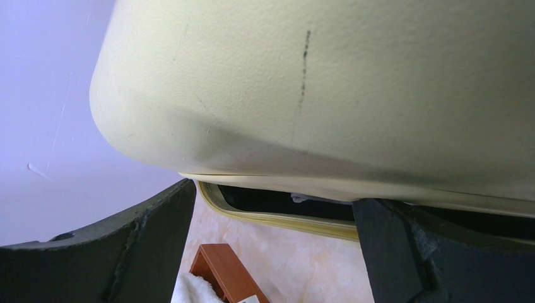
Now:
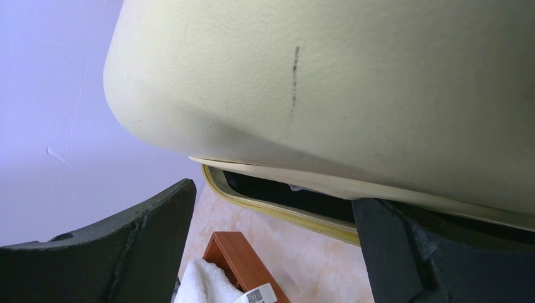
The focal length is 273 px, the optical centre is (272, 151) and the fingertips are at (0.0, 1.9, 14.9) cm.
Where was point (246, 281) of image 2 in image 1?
[233, 293]
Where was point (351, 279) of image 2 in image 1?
[336, 289]
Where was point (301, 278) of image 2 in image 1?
[288, 289]
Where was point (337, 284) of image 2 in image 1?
[323, 294]
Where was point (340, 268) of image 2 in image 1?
[326, 278]
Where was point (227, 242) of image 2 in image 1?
[214, 254]
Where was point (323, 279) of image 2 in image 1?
[309, 290]
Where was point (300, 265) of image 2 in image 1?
[286, 276]
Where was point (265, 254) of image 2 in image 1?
[252, 265]
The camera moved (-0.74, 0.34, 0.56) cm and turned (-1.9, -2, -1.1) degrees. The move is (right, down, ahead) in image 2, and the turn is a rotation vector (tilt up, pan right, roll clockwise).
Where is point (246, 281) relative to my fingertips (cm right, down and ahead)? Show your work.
Same point in image 1: (233, 293)
Lens distortion: small
Without the rotation = (233, 293) rotated by (1.9, 2, 1.1) degrees = (241, 280)
Parallax in x = 241 - 246 = -5 px, too small to triangulate
Depth ≈ 32.8 cm
Right of the camera = (x - centre x) * depth / focal length = (246 - 272) * 32.8 / 273 = -3.1 cm
Down from the camera = (y - centre y) * depth / focal length = (281 - 151) * 32.8 / 273 = 15.6 cm
Offset = (right, down, depth) - fingertips = (-3.1, 15.6, 32.8) - (0.0, 1.9, 14.9) = (-3.1, 13.7, 17.9) cm
Would closing now pinch that exact spot? no
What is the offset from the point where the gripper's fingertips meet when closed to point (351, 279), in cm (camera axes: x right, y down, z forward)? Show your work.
Same point in image 1: (336, 289)
Lens distortion: small
Without the rotation = (336, 289) rotated by (1.9, 2, 1.1) degrees = (342, 280)
Parallax in x = 342 - 351 = -9 px, too small to triangulate
Depth ≈ 27.3 cm
Right of the camera = (x - centre x) * depth / focal length = (351 - 272) * 27.3 / 273 = 7.9 cm
Down from the camera = (y - centre y) * depth / focal length = (279 - 151) * 27.3 / 273 = 12.8 cm
Offset = (right, down, depth) - fingertips = (7.9, 12.8, 27.3) - (0.0, 1.9, 14.9) = (7.9, 10.9, 12.4) cm
Would closing now pinch that exact spot? no
